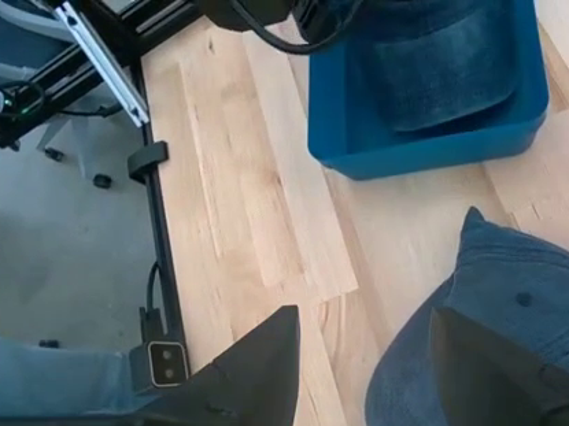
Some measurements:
Question: Robot self-check: advance 70 cm in gripper direction; still short of the darker blue hat at pixel [440, 62]?
A: No B: Yes
Answer: A: No

Question: To point my fingers straight at the darker blue hat at pixel [440, 62], up or down in my image?
A: up B: down
Answer: A: up

Question: Tell me the sideways offset of the darker blue hat at pixel [440, 62] relative to the end effector.
A: 8.3 cm right B: 8.3 cm left
Answer: A: 8.3 cm right

